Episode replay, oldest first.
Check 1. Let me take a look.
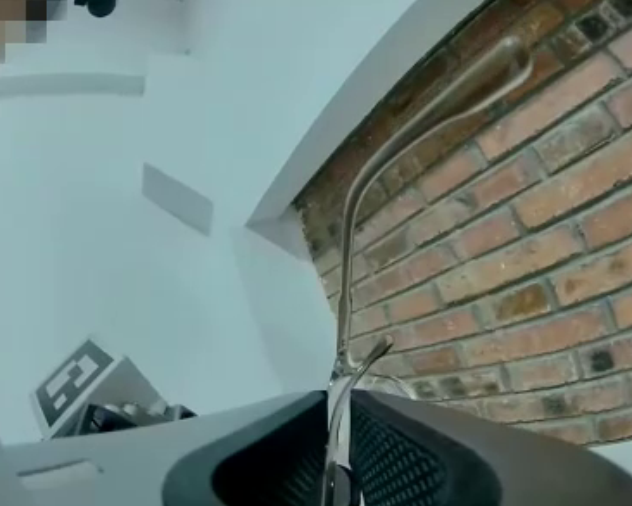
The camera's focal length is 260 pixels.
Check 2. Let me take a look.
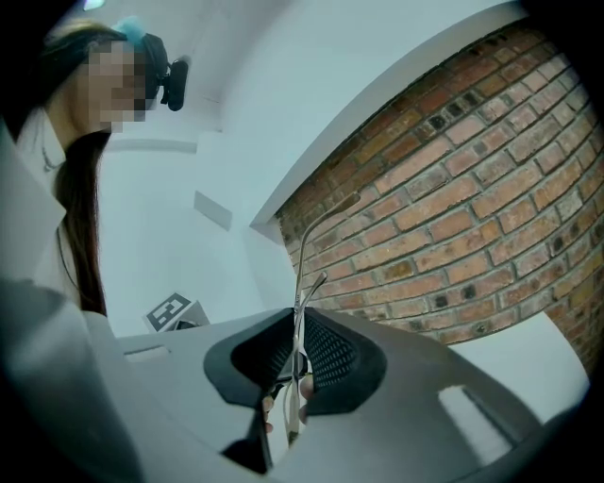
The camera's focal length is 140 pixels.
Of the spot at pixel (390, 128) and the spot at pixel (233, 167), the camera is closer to the spot at pixel (390, 128).
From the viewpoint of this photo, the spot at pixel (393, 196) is 34.5 centimetres away.
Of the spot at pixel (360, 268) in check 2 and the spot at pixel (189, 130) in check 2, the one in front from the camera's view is the spot at pixel (360, 268) in check 2.
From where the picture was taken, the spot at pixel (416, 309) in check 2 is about 30.9 centimetres away.
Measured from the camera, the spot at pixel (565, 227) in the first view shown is 25.7 centimetres away.
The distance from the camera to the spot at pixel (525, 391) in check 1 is 30.1 centimetres.
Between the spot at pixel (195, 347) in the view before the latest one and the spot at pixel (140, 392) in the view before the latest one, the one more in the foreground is the spot at pixel (140, 392) in the view before the latest one.
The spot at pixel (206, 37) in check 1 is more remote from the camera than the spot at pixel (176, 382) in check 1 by 25.4 centimetres.
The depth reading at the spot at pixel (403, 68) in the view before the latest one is 35.5 centimetres.
